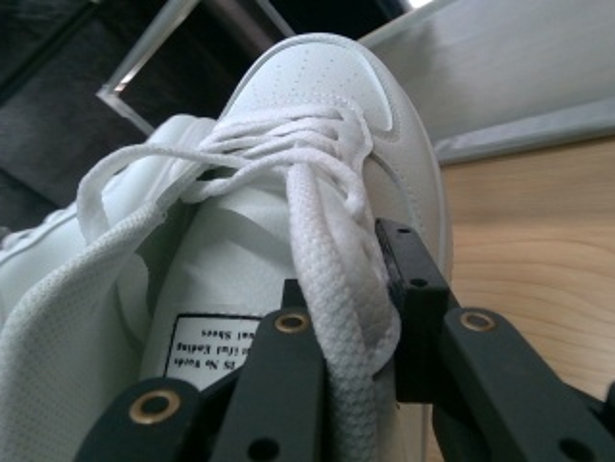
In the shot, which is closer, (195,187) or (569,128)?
(195,187)

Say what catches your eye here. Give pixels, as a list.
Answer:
- white label [208,349]

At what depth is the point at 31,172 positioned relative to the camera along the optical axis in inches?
45.20

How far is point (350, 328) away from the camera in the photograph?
7.0 centimetres

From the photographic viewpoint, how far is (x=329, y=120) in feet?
0.51

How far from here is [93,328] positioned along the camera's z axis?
93 millimetres

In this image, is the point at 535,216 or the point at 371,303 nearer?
the point at 371,303

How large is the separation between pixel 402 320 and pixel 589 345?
5.46 inches

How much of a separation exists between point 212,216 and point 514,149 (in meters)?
0.21

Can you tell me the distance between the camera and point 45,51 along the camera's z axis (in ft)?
3.82

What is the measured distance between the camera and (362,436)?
64 millimetres

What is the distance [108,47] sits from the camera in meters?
1.28

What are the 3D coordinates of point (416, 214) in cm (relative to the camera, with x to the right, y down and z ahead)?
(4.2, -0.6, 16.0)

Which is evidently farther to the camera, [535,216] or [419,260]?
[535,216]

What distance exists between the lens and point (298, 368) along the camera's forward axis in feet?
0.20

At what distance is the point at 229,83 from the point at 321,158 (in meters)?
1.54

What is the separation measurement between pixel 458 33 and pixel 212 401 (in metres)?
0.43

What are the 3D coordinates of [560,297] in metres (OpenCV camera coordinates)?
(0.117, 0.031, 0.188)
